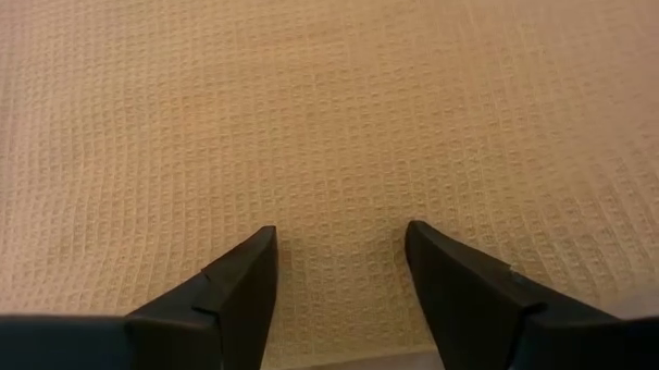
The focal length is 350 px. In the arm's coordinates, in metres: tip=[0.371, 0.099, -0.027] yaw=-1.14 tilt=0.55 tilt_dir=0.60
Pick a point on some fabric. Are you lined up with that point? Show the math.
Fabric: pixel (191, 114)
Spot straight below the gripper: (346, 249)
Error right in the picture ≈ -0.055 m
Error up in the picture ≈ 0.048 m
Picture right, in the arm's axes = (cos(yaw), sin(yaw)) = (cos(-1.14), sin(-1.14)) = (0.418, -0.909)
Picture up, in the arm's axes = (-sin(yaw), cos(yaw)) = (0.909, 0.418)
Move = error right * picture right + error up * picture up = -0.055 * (0.418, -0.909) + 0.048 * (0.909, 0.418) = (0.021, 0.070) m
Goal = tip + move = (0.371, 0.099) + (0.021, 0.070) = (0.392, 0.169) m
Length of the move = sqrt(0.021^2 + 0.070^2) = 0.073 m
Lined up (within 0.02 m)? 0.073 >= 0.02, so no
